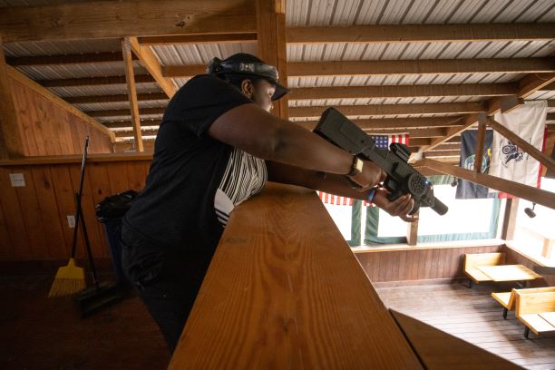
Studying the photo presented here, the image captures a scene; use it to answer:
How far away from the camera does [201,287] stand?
17.3 inches

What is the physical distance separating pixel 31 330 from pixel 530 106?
9404 millimetres

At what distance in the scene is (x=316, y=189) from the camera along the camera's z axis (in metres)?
1.42

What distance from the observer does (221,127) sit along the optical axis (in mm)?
810

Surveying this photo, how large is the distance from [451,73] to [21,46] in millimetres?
7789

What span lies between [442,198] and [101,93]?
1055 centimetres

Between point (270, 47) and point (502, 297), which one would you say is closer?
point (270, 47)

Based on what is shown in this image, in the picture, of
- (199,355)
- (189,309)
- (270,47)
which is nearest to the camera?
(199,355)

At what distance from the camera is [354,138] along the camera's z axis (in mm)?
1256

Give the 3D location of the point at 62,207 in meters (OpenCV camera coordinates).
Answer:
(-2.38, 0.25, 2.76)

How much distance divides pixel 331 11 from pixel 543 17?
3.54 meters

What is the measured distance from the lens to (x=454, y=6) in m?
3.73

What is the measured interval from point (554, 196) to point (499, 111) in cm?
439

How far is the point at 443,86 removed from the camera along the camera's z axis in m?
5.98

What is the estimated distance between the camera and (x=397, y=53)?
4.78 m

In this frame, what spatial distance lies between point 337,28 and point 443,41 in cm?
176

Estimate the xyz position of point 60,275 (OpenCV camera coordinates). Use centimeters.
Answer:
(-208, 86, 239)

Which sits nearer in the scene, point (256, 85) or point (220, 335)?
point (220, 335)

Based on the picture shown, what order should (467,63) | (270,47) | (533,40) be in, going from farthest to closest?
1. (467,63)
2. (533,40)
3. (270,47)

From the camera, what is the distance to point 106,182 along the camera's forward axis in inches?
110

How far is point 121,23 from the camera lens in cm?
295

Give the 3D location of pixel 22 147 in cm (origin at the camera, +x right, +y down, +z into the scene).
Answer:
(-298, -44, 292)

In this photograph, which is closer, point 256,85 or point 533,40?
point 256,85
